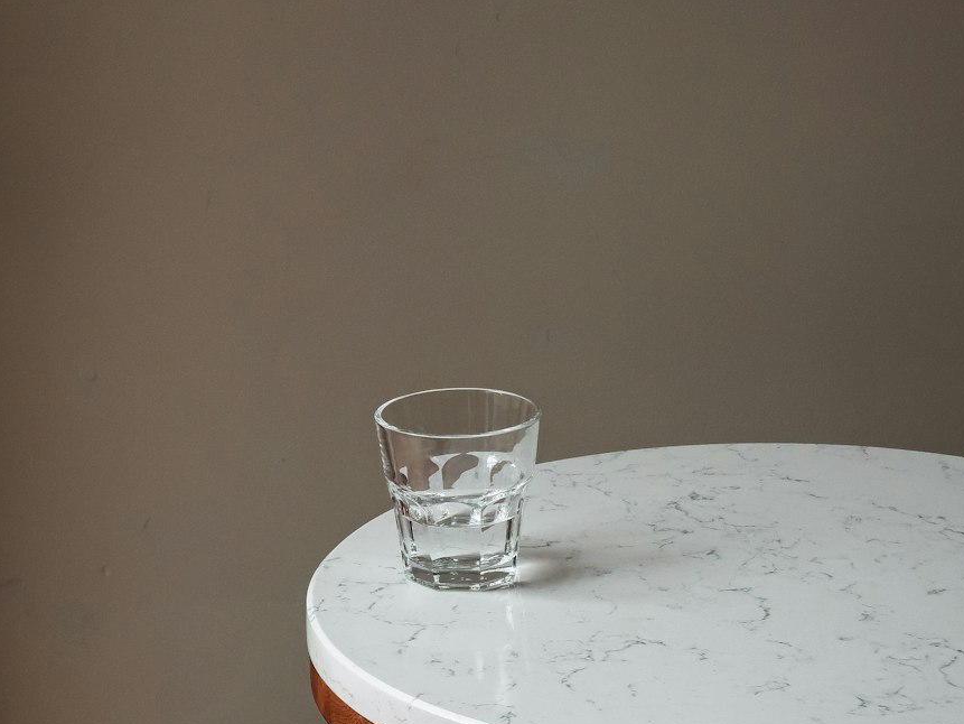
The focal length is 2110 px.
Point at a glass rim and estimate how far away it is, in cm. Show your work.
Location: (455, 433)
Edges: (373, 415), (541, 411)
Size in pixels = √((541 - 373)² + (415 - 411)²) = 168 px
Real size ≈ 8.9 cm
Distance = focal length × real size / size in pixels = 2110 × 8.9 / 168 = 111.8 cm
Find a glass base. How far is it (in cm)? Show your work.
Location: (460, 574)
Edges: (406, 573), (514, 576)
Size in pixels = √((514 - 406)² + (576 - 573)²) = 108 px
Real size ≈ 5.2 cm
Distance = focal length × real size / size in pixels = 2110 × 5.2 / 108 = 101.6 cm
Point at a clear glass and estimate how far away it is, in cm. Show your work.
Location: (458, 482)
Edges: (457, 389), (461, 587)
Size in pixels = √((461 - 457)² + (587 - 389)²) = 198 px
Real size ≈ 9.8 cm
Distance = focal length × real size / size in pixels = 2110 × 9.8 / 198 = 104.4 cm
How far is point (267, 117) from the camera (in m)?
1.39
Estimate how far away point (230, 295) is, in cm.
141.8
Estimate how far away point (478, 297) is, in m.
1.41
